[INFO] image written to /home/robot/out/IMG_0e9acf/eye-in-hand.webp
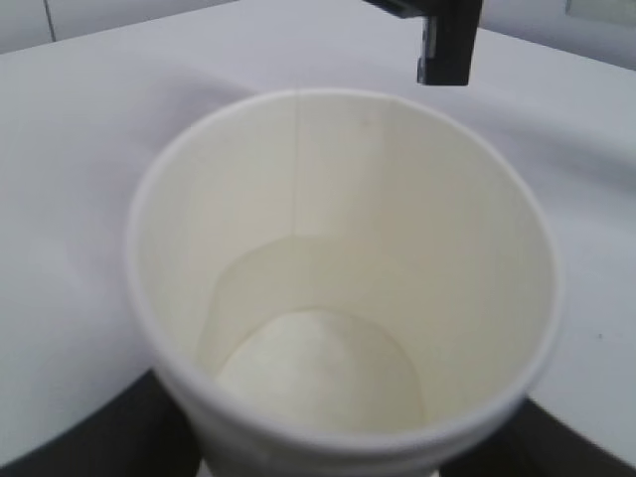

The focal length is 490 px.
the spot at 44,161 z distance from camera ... 10.1 in
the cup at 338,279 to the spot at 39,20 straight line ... 15.1 in
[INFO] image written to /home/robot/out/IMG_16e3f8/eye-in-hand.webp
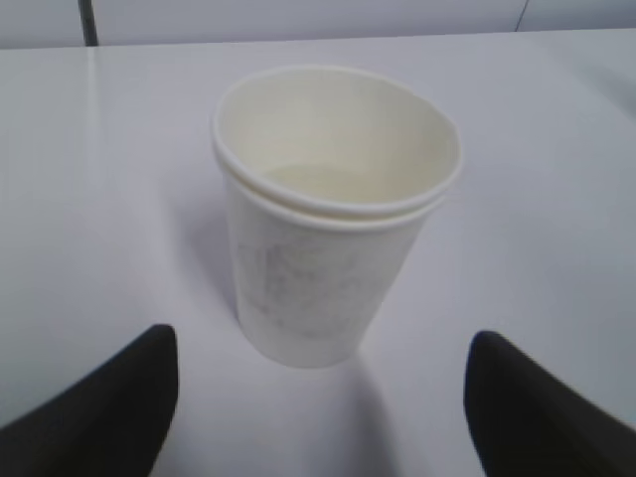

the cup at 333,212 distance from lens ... 4.5 in
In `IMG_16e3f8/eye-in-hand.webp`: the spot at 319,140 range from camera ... 7.0 in
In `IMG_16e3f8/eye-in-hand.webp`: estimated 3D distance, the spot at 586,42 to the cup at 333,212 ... 18.5 in
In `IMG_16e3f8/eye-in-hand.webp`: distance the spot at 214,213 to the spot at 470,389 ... 5.5 in
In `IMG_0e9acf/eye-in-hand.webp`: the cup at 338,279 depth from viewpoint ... 5.6 in
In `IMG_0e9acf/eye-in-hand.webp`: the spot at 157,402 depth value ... 3.3 in
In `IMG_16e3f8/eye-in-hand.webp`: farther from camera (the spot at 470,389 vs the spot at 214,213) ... the spot at 214,213
